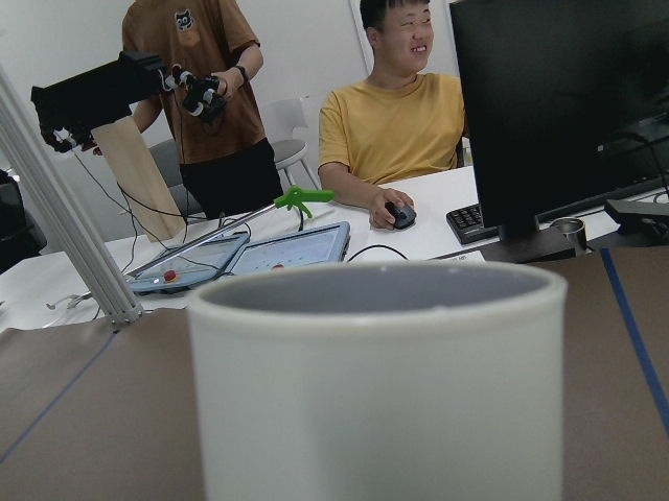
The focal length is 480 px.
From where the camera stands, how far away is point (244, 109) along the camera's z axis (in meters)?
1.855

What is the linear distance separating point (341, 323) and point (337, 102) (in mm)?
1497

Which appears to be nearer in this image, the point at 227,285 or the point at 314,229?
the point at 227,285

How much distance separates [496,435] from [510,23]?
59.5 centimetres

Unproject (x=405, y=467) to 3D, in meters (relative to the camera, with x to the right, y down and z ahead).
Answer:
(0.016, 0.050, 0.110)

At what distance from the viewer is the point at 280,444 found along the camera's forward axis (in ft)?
0.364

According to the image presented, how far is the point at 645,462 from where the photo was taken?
1.260 feet

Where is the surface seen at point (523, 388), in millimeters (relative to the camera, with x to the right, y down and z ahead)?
(47, 35, 121)

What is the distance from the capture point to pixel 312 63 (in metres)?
2.483

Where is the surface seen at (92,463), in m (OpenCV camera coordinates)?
(-0.300, 0.266, 0.594)

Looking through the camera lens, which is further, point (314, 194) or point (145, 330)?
point (314, 194)

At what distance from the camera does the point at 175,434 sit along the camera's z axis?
0.591 metres

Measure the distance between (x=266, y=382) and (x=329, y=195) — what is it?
122.2 cm

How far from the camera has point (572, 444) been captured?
1.371 ft

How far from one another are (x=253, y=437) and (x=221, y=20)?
6.344ft

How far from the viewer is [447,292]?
0.206 meters

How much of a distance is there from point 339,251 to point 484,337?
94.0cm

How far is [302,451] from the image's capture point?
0.360 feet

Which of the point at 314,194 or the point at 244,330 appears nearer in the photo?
the point at 244,330

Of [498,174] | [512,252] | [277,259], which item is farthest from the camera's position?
[277,259]

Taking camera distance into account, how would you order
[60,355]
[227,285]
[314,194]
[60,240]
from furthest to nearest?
1. [314,194]
2. [60,355]
3. [60,240]
4. [227,285]

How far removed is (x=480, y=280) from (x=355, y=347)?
0.116 m

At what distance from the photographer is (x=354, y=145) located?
148.1 cm
